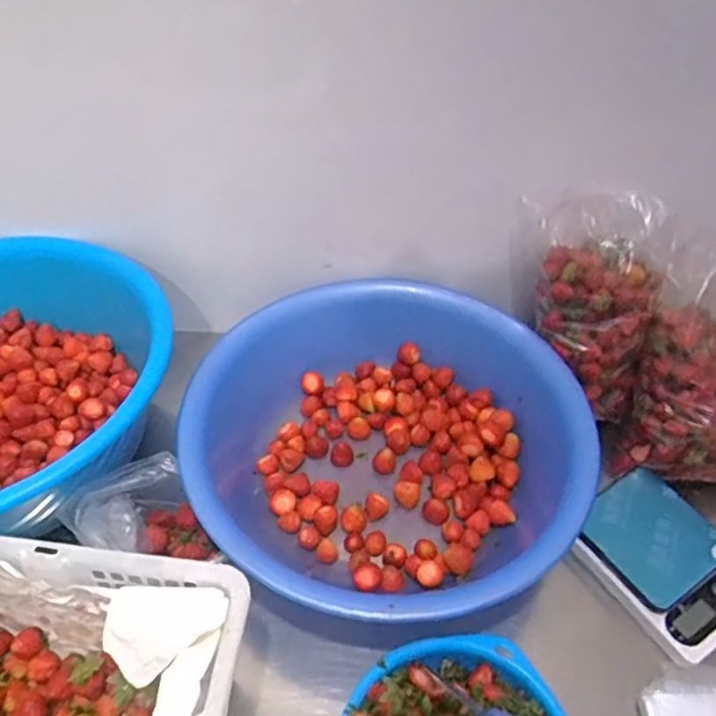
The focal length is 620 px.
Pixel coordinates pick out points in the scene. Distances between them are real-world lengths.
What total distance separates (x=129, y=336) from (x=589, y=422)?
0.555m

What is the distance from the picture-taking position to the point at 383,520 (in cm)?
67.8

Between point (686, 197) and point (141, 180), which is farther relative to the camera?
point (141, 180)

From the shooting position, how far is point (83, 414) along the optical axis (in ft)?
2.365

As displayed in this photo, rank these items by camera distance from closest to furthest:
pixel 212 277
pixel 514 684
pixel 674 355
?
pixel 514 684 < pixel 674 355 < pixel 212 277

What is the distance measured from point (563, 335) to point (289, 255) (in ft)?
1.220

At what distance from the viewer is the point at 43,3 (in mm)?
599

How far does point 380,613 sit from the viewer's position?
0.497 meters

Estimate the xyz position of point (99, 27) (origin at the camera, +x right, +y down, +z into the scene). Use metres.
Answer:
(-0.257, -0.328, 0.619)

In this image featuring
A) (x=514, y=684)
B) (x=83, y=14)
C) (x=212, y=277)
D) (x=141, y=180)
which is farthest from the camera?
(x=212, y=277)

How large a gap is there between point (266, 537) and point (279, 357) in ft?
0.705

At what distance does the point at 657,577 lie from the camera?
0.614m

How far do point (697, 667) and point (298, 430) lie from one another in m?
0.462

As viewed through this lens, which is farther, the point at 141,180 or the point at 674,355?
the point at 141,180

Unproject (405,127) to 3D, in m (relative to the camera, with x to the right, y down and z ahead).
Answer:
(0.054, -0.265, 0.715)

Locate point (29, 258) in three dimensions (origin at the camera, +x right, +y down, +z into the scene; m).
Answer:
(-0.394, -0.120, 0.747)

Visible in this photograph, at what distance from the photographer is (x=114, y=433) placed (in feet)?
2.013

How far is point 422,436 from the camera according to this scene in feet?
2.375

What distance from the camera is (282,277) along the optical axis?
86.8 centimetres

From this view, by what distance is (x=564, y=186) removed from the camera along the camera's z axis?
27.67 inches

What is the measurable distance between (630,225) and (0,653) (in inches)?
29.25

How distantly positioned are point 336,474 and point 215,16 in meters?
0.491

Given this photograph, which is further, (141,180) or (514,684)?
(141,180)
